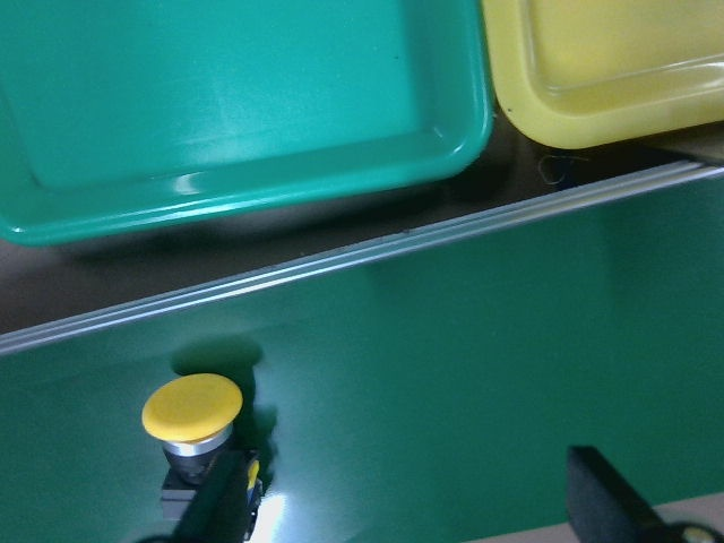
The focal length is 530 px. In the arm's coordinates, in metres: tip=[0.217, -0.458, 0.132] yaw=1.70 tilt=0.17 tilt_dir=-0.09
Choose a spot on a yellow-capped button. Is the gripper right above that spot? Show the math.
Yellow-capped button: at (192, 407)
Where the gripper would land: (397, 366)
Offset right in the picture ≈ -0.083 m
Offset up in the picture ≈ -0.009 m
Picture right, in the arm's axes = (cos(yaw), sin(yaw)) = (cos(1.70), sin(1.70)) = (-0.129, 0.992)
Picture up, in the arm's axes = (-sin(yaw), cos(yaw)) = (-0.992, -0.129)
Move = offset right × picture right + offset up × picture up = -0.083 × (-0.129, 0.992) + (-0.009) × (-0.992, -0.129) = (0.020, -0.081) m
Goal = tip + move = (0.217, -0.458) + (0.020, -0.081) = (0.237, -0.539) m
Length of the move = √(0.020² + (-0.081)²) = 0.083 m
Lined up (within 0.02 m)? 0.083 ≥ 0.02, so no
